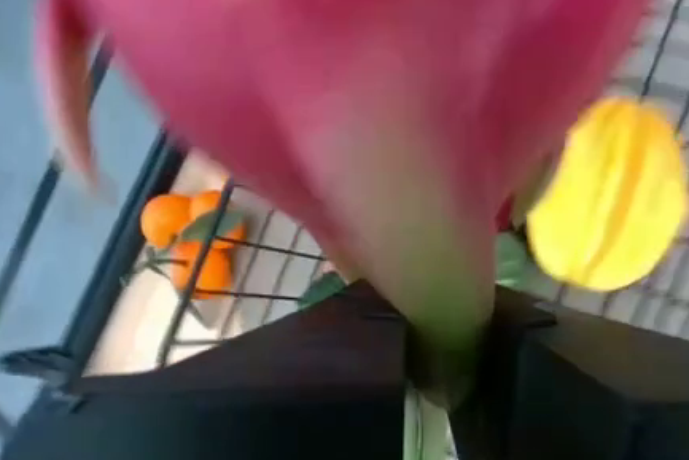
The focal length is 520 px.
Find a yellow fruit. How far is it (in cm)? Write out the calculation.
Pixel: (608, 214)
Edge pixels: (573, 283), (660, 112)
Apparent size = sqrt((660 - 573)**2 + (283 - 112)**2) = 192 px
True size ~ 10.0 cm
Depth = focal length * true size / apparent size = 520 * 10.0 / 192 = 27.1 cm
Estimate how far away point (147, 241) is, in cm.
43.5
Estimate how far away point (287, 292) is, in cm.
39.2
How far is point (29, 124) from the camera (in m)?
1.716
